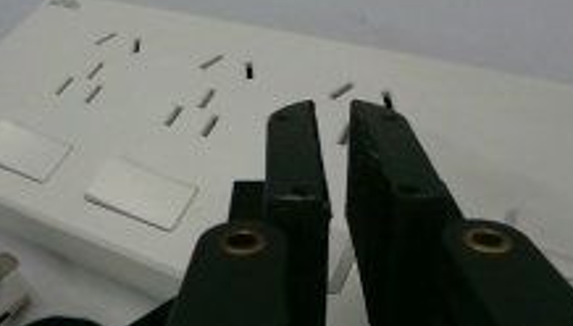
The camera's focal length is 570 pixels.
Query: Work out how far point (77,232) is from point (458,119). I need it in centimetres. Round it. Say it as you would aloud.
Result: Ten centimetres
Query: How far would I have to move to get from point (382,22) to point (348,53) in a straight line? I need it in centimetres. Round it. Say it as you would aloud.
Result: Five centimetres
Query: In three-dimensional space, how far apart are point (22,14) and point (11,298)? I need it in centimetres. Round it. Say it as you would aloud.
Result: Fifteen centimetres
Query: How much more depth does point (382,22) have than point (458,119)? I need it in centimetres. Round it. Say it as you would aloud.
Result: Six centimetres
